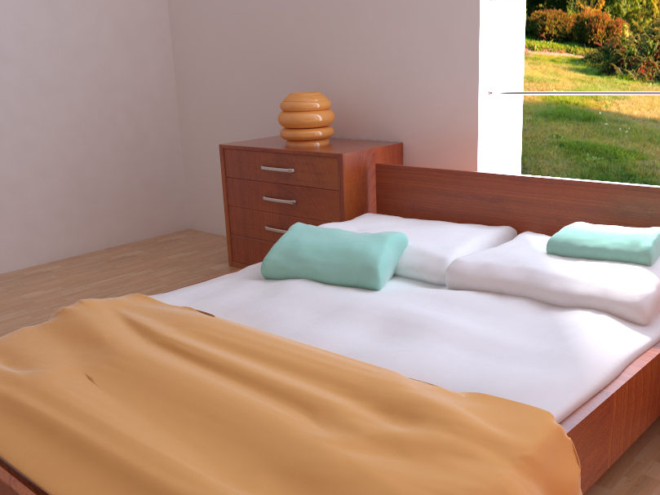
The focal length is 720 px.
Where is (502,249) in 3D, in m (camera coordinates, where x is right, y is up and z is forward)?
(0.55, -0.01, 2.29)

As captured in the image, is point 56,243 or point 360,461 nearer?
point 360,461

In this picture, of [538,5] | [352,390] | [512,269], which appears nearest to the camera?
[352,390]

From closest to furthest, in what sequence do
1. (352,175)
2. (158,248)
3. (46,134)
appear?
(352,175)
(46,134)
(158,248)

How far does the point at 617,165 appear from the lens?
469 centimetres

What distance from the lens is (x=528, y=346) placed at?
1.79 meters

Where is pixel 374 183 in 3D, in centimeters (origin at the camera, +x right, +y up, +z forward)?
(20, 28, 319)

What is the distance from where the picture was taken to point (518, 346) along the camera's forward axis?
1789mm

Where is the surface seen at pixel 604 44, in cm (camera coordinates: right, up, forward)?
(172, 127, 456)

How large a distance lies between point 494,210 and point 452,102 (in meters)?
0.58

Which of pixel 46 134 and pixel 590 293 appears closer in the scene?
pixel 590 293

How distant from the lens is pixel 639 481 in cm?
172

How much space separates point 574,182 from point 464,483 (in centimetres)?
162

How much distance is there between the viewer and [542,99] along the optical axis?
483cm

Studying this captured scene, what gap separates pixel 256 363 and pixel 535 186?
1407 millimetres

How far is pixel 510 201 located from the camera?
2.70 meters

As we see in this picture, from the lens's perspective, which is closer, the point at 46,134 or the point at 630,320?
the point at 630,320

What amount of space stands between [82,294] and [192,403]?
2042mm

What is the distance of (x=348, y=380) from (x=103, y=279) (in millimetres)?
2346

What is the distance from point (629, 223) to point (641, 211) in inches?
2.2

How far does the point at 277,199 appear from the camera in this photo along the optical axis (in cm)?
331

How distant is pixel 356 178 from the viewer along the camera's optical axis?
309 cm

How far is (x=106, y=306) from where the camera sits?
2.10m
